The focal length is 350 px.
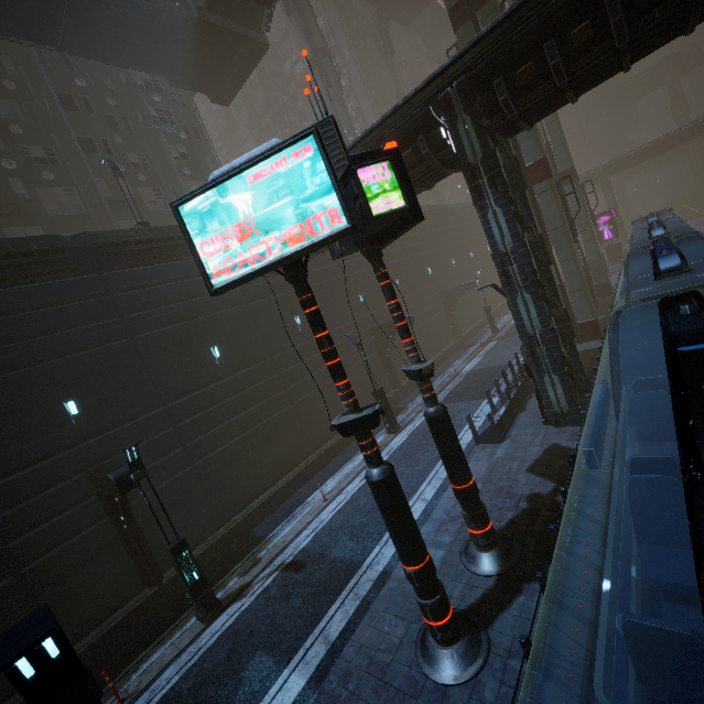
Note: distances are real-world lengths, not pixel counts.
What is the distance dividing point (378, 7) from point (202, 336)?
54.2 m

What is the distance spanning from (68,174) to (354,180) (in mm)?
27992

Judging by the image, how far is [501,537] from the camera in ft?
28.4

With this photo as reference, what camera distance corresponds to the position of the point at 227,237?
214 inches

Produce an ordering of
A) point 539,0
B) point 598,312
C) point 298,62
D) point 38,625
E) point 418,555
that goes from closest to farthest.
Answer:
point 38,625 → point 418,555 → point 539,0 → point 598,312 → point 298,62

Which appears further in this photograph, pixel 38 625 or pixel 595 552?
pixel 595 552

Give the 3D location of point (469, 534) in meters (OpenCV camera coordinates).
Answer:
(2.90, 4.51, 8.67)

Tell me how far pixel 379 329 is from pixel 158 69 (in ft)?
74.8

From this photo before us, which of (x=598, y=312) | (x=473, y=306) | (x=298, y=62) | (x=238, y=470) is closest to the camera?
(x=238, y=470)

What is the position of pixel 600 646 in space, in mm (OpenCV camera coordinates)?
(2016, 2384, 2848)

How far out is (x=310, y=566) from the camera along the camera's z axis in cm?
1077

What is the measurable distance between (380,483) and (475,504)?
3.38 m

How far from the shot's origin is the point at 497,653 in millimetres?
6415

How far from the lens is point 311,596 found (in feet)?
31.4

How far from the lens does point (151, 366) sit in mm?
15152

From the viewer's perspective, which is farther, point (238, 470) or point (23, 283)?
point (238, 470)

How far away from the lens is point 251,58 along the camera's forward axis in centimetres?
2496

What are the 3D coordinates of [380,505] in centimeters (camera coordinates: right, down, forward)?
(51, 275, 632)

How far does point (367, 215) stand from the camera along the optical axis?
6.35 meters

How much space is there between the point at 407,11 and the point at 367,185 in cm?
6103

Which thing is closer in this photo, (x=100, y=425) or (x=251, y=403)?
(x=100, y=425)

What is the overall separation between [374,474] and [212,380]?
12.8 metres

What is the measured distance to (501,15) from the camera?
8.80m
